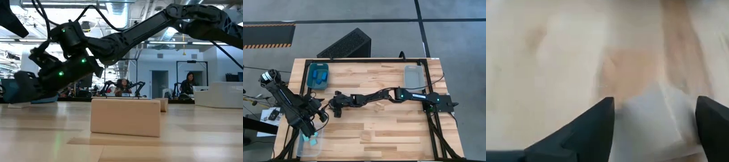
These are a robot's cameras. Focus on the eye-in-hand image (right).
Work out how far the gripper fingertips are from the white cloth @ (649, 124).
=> 1.1 cm
